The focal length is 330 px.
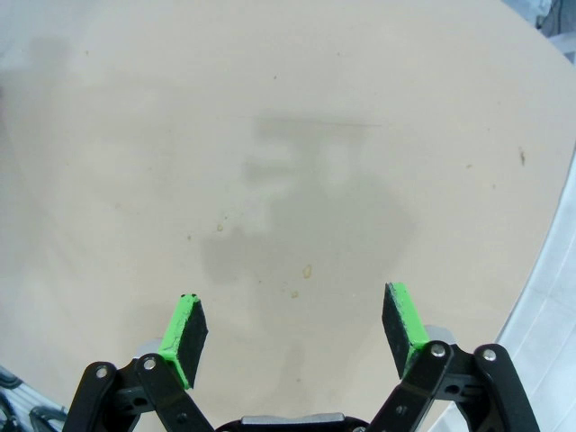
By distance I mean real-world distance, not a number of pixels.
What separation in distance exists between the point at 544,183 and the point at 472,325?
0.547 feet

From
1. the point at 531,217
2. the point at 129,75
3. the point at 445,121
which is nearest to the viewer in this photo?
the point at 129,75

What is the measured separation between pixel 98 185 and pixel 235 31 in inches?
6.56

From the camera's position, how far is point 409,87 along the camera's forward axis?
9.29 inches

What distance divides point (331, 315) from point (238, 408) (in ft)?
0.467

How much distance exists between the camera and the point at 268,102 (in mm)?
234

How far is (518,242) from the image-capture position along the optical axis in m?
0.272

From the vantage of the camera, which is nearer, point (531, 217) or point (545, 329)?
point (531, 217)

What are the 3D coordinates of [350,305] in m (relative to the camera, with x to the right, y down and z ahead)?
(0.054, 0.072, 0.274)

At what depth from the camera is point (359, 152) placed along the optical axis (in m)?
0.246

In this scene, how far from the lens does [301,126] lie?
9.43 inches

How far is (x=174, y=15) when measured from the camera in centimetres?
21.3

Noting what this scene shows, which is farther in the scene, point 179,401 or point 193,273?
point 193,273

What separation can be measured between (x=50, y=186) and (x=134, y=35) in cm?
15.0

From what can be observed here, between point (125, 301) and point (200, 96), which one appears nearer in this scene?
point (200, 96)

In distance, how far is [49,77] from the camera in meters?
0.214

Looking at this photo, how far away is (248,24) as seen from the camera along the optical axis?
22.0cm

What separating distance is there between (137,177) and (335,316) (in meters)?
0.203

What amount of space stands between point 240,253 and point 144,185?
3.75 inches

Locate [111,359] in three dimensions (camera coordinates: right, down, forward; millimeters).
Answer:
(-179, 139, 276)

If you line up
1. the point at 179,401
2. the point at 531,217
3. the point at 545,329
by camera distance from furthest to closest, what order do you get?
the point at 545,329 > the point at 531,217 > the point at 179,401

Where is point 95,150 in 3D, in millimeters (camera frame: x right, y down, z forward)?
(-159, -59, 233)

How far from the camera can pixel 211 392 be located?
0.947ft
